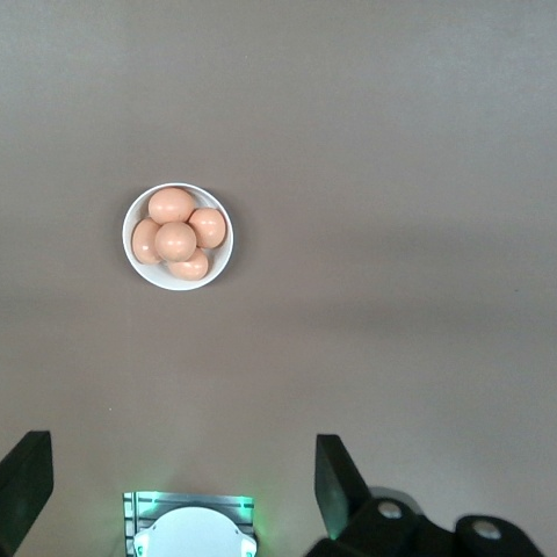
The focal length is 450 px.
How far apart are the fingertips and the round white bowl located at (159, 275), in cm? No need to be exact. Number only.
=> 35
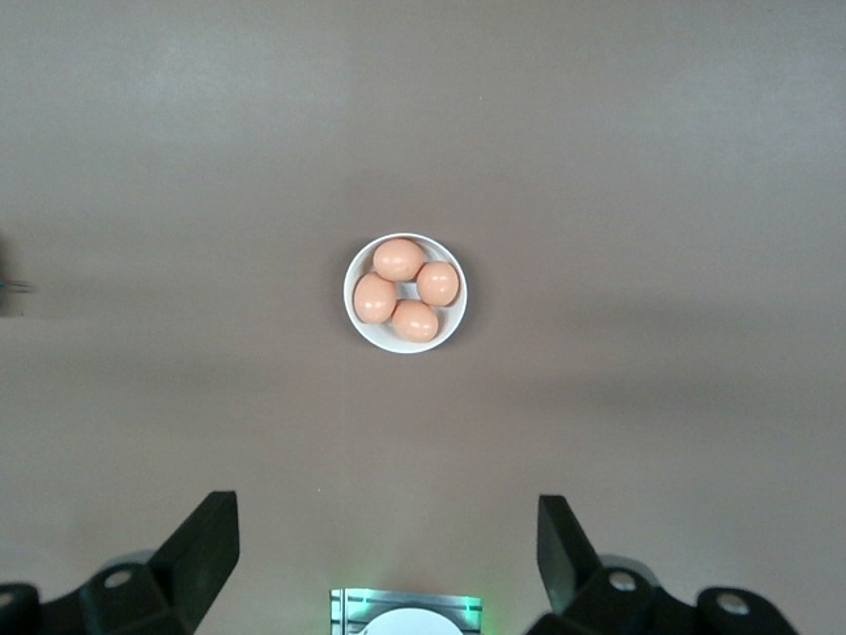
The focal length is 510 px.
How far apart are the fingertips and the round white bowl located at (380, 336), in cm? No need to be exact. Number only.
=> 35
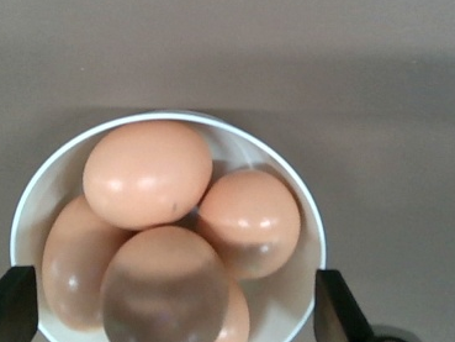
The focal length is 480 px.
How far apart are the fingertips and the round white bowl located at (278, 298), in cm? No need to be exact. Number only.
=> 6
